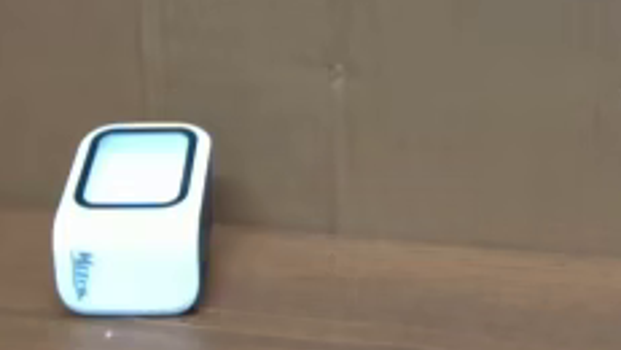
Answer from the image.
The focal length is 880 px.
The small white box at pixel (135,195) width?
3.6in

